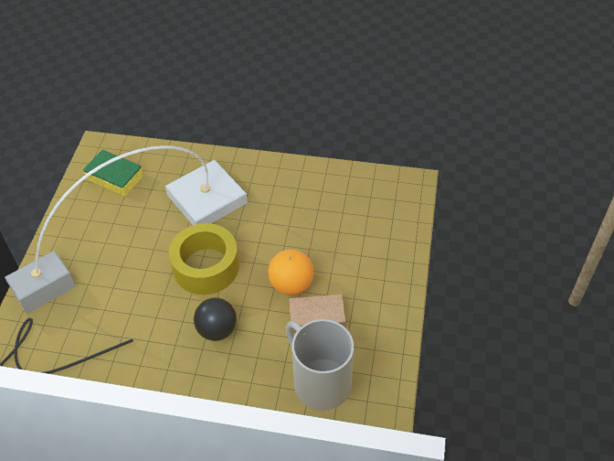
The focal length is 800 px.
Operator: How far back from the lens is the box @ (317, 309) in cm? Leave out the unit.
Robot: 125
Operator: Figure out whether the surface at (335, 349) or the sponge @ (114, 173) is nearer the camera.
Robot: surface at (335, 349)
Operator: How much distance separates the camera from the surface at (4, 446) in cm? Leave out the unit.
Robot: 87
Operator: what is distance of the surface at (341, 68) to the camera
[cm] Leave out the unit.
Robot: 263
